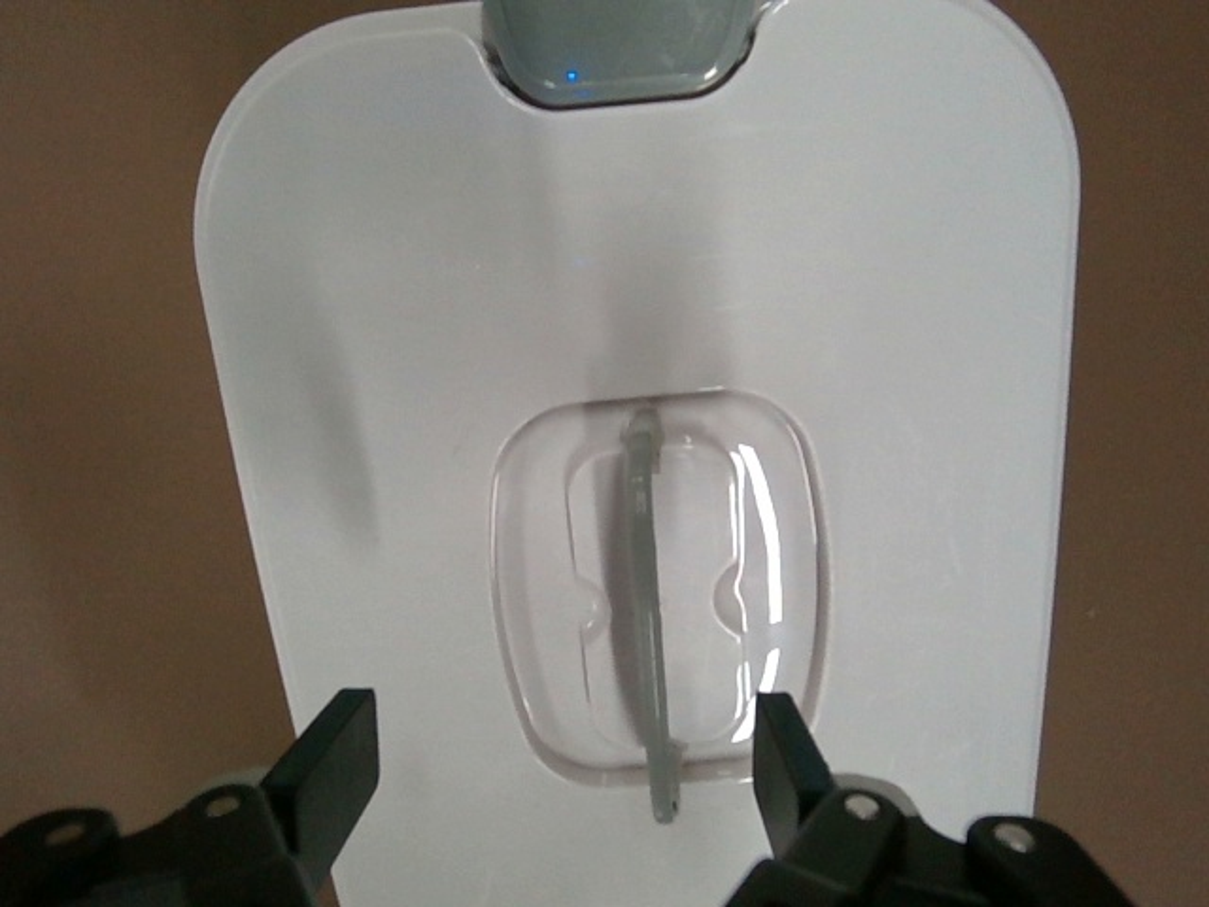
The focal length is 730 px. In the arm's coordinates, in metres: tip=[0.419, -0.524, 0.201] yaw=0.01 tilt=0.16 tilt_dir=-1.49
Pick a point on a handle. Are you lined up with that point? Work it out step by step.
Handle: pixel (648, 624)
Where the gripper would land: (573, 628)
Error right in the image ~ 0.022 m
Error up in the image ~ 0.002 m
Image right, in the arm's axes = (cos(yaw), sin(yaw)) = (cos(0.01), sin(0.01)) = (1.000, 0.010)
Image up, in the arm's axes = (-sin(yaw), cos(yaw)) = (-0.010, 1.000)
Move = error right * image right + error up * image up = 0.022 * (1.000, 0.010) + 0.002 * (-0.010, 1.000) = (0.022, 0.002) m
Goal = tip + move = (0.419, -0.524) + (0.022, 0.002) = (0.441, -0.522) m
Length of the move = sqrt(0.022**2 + 0.002**2) = 0.022 m
Lined up (within 0.02 m)? 0.022 >= 0.02, so no
